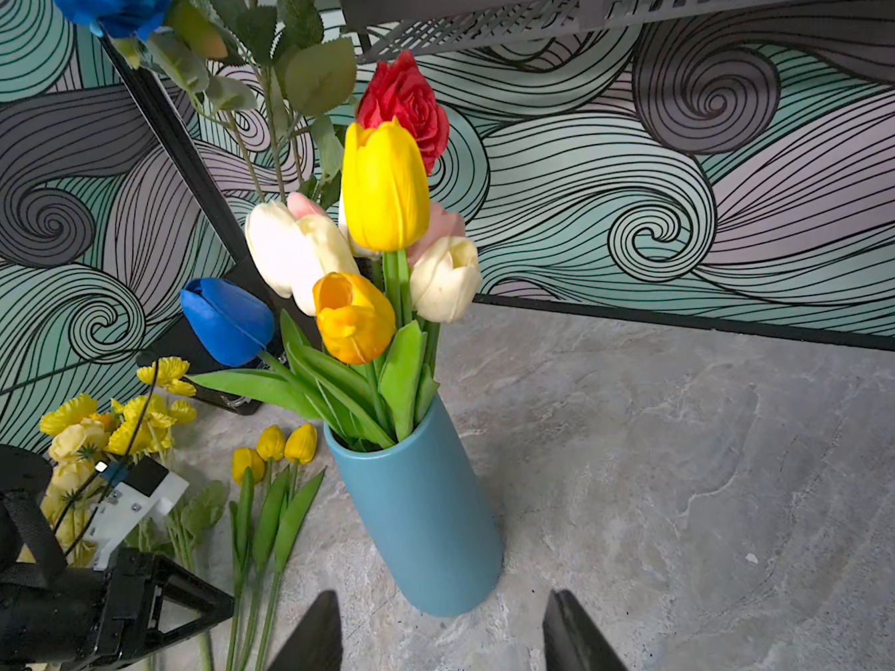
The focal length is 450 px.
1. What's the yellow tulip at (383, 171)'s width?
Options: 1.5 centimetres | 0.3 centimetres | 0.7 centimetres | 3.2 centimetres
3.2 centimetres
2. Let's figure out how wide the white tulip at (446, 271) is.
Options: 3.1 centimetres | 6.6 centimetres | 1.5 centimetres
3.1 centimetres
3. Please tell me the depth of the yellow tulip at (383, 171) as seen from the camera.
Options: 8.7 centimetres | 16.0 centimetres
16.0 centimetres
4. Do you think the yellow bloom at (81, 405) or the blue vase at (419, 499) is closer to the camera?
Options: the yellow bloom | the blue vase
the blue vase
